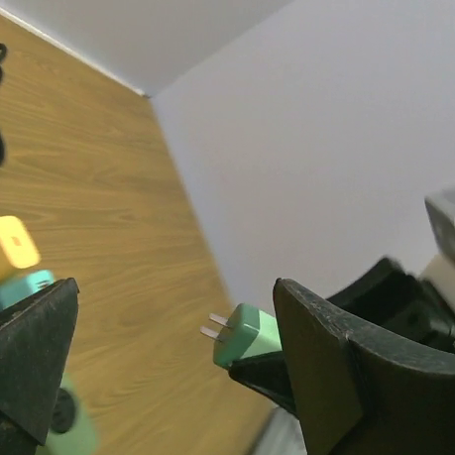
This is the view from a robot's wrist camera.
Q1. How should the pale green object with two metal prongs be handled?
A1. It should be gripped by its plastic body so that the prongs are not bent.

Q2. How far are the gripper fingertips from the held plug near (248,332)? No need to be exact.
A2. The gap is 10 centimeters.

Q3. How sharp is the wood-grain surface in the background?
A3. Blurry and out of focus

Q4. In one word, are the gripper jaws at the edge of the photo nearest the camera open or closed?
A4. Open

